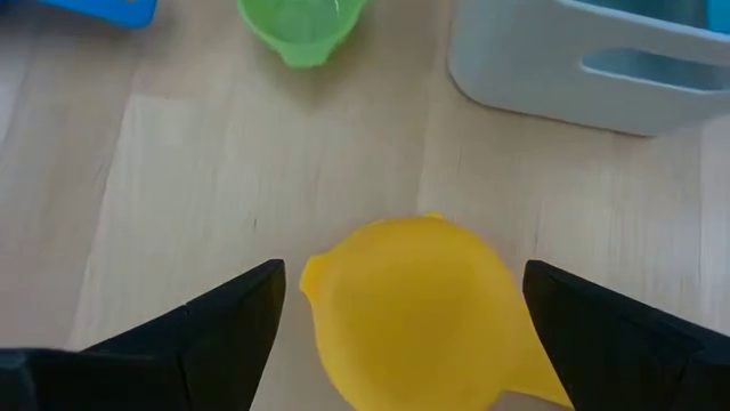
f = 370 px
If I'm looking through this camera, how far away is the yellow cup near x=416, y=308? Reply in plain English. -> It's about 12.2 cm away.
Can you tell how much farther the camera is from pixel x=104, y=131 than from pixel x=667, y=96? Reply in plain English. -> Something like 3.0 cm.
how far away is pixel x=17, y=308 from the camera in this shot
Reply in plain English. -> 15.5 cm from the camera.
